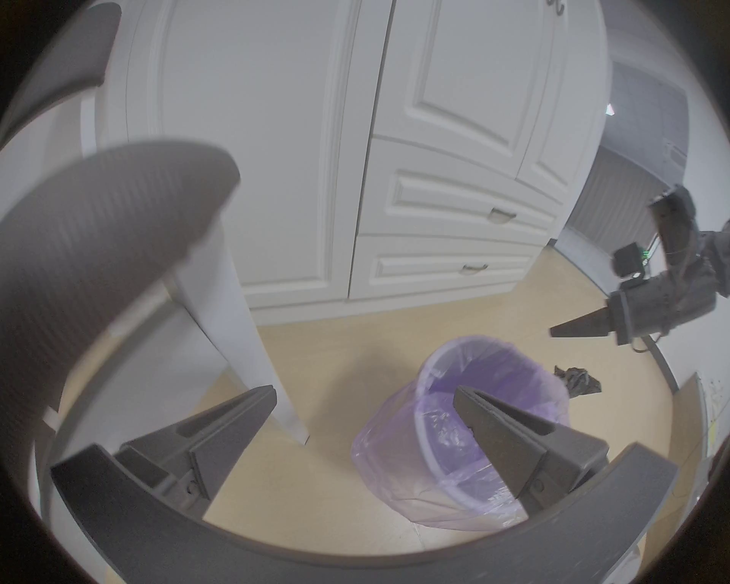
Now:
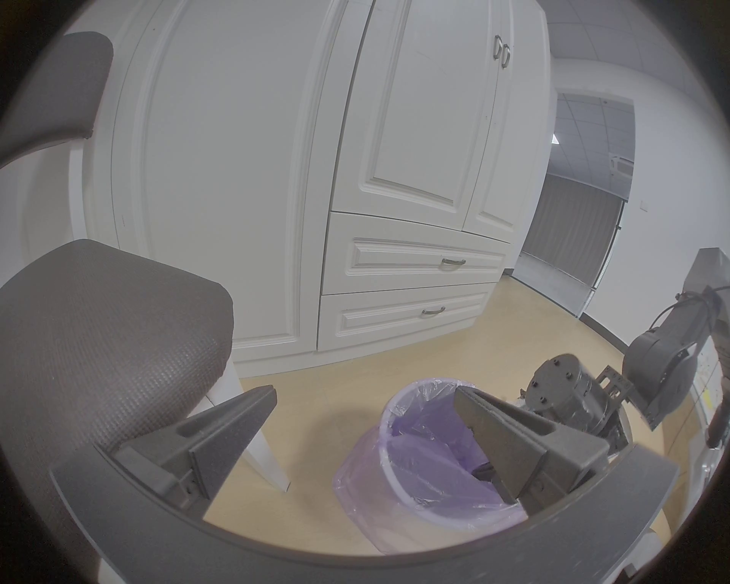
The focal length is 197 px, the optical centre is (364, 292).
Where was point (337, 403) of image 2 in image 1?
[365, 356]
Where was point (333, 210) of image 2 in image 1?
[374, 135]
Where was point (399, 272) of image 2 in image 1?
[445, 216]
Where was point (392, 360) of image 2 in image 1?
[426, 316]
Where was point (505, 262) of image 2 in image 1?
[554, 225]
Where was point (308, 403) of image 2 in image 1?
[334, 354]
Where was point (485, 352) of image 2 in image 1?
[522, 321]
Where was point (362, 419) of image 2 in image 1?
[390, 375]
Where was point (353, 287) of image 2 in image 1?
[392, 228]
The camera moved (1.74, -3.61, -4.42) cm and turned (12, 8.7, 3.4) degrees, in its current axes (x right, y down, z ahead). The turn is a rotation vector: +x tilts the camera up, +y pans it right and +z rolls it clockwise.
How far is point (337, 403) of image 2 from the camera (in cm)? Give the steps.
Same point in image 1: (365, 356)
Lens distortion: too large to triangulate
Estimated depth ~ 47.9 cm
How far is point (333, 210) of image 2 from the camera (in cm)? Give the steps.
Same point in image 1: (374, 135)
Lens distortion: too large to triangulate
Estimated depth ~ 35.1 cm
